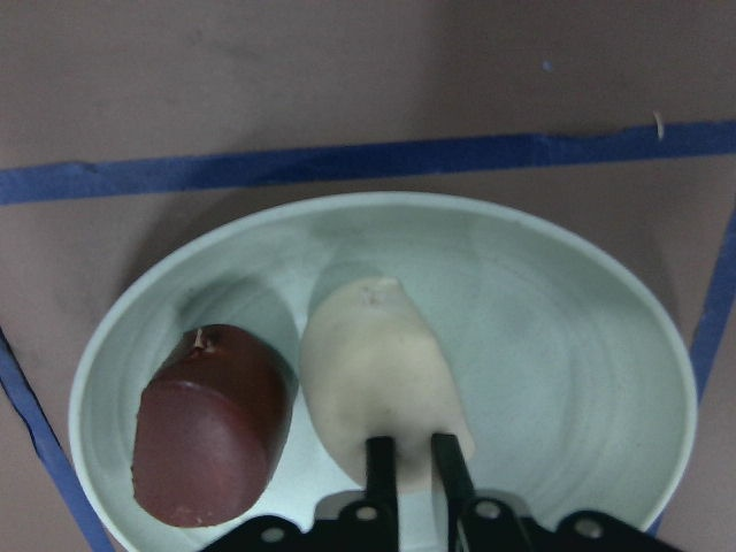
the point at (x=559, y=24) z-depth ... 131 mm.
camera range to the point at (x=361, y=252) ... 157 mm.
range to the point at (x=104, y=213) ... 154 mm.
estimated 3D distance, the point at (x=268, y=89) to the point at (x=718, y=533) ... 265 mm.
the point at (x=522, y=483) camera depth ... 210 mm.
